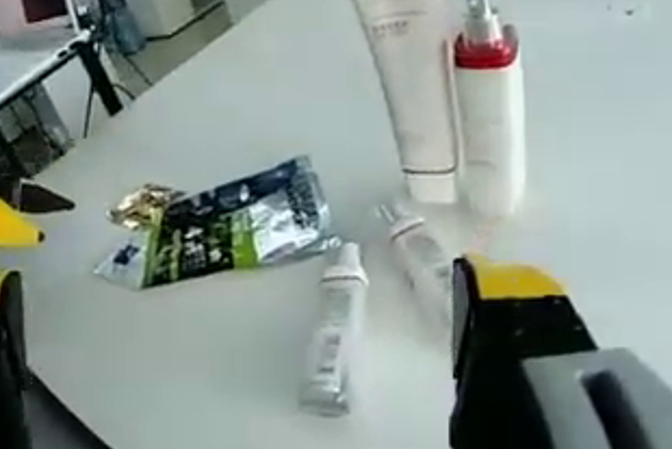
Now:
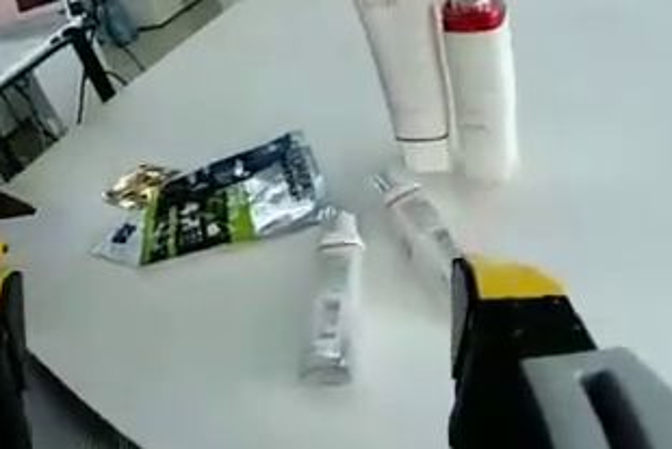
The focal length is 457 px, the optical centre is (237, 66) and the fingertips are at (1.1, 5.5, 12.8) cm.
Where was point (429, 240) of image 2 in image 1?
[432, 276]
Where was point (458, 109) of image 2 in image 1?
[466, 143]
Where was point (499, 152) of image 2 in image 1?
[504, 187]
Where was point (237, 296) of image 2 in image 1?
[237, 323]
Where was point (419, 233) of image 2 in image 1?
[422, 267]
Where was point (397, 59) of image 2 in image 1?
[406, 91]
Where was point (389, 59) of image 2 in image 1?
[397, 90]
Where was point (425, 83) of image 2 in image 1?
[434, 116]
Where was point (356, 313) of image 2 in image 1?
[356, 345]
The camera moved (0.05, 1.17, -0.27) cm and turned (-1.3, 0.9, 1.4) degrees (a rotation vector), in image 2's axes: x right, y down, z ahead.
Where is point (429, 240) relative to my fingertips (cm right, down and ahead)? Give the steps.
Match in image 1: (432, 276)
Lens distortion: too large to triangulate
Estimated depth ≈ 22.5 cm
Right of the camera ≈ 10.7 cm
Down from the camera ≈ 9.7 cm
Offset = (right, down, depth) - fingertips = (10.7, 9.7, 22.5) - (1.1, 5.5, 12.8) = (9.6, 4.2, 9.7) cm
Between the fingers? no
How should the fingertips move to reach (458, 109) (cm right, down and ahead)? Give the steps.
Match in image 1: (466, 143)
Lens distortion: too large to triangulate
Estimated depth ≈ 26.7 cm
Right of the camera ≈ 14.2 cm
Down from the camera ≈ 2.7 cm
Offset = (right, down, depth) - fingertips = (14.2, 2.7, 26.7) - (1.1, 5.5, 12.8) = (13.1, -2.8, 13.9) cm
Between the fingers? no
